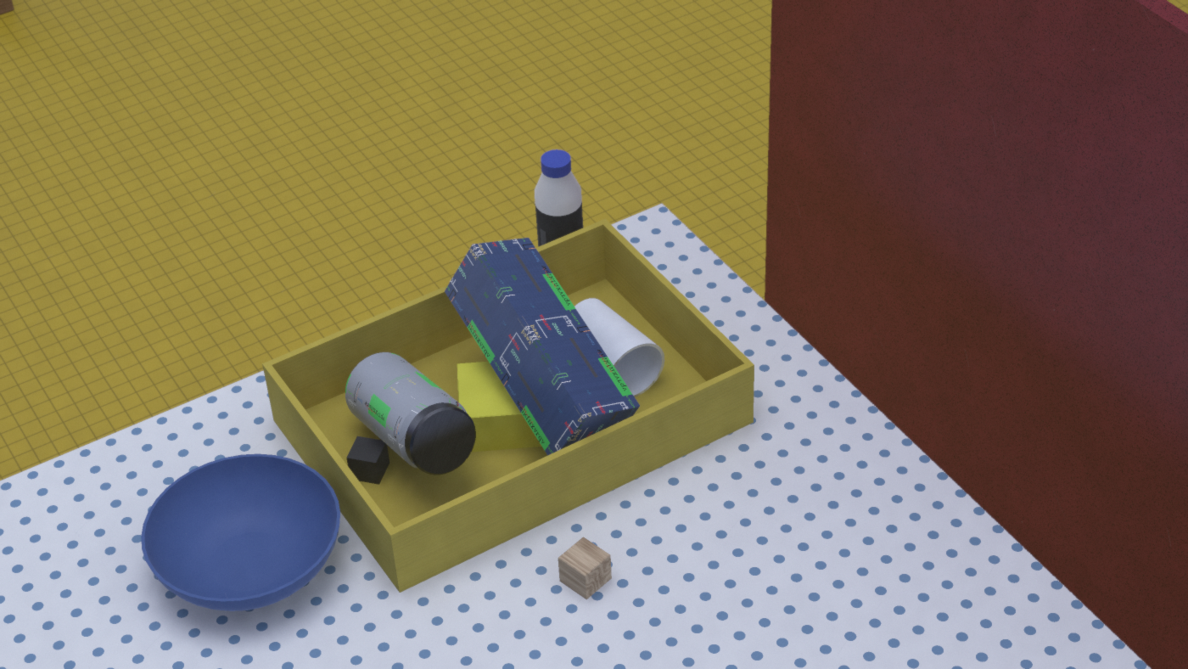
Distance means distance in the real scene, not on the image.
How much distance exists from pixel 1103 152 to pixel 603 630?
0.591 metres

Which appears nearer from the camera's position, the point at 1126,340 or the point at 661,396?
the point at 1126,340

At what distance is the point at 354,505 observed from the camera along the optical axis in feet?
5.979

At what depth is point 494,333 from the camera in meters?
1.893

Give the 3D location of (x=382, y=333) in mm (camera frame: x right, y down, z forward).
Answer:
(-204, -1, 1972)

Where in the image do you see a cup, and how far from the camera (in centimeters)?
(624, 345), 193.1 centimeters

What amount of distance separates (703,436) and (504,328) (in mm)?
214

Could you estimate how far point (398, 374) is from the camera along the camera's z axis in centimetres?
187.5

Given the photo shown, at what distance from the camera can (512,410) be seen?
1.897 meters

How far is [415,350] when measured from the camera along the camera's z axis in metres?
2.010

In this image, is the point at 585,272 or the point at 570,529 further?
the point at 585,272

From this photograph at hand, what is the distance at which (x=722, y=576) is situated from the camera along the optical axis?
5.911 ft

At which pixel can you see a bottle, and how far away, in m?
(557, 198), 2.046 m

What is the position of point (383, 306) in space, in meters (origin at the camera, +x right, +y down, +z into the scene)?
(-0.318, -0.043, 3.085)

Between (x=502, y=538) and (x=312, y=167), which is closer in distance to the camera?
(x=502, y=538)

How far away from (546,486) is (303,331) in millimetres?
1290

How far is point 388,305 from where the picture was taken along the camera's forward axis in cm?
308.6

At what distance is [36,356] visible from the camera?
3.030 meters

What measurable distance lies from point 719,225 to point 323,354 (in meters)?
1.344
